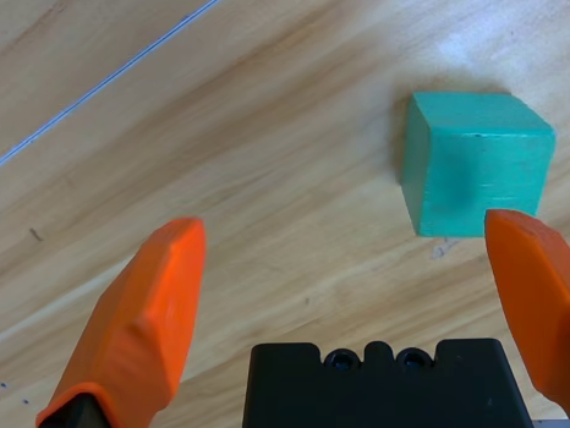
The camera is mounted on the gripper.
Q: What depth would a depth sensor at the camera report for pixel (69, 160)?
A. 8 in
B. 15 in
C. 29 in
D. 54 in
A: A
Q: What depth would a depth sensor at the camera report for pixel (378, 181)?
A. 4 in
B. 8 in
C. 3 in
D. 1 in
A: B
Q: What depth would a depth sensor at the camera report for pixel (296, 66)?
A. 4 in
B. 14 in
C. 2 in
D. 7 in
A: D
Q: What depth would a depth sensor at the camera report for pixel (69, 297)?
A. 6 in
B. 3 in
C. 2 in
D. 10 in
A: D
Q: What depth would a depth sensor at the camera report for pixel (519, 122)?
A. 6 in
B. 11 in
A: A
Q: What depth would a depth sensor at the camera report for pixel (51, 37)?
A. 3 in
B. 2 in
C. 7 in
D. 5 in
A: C
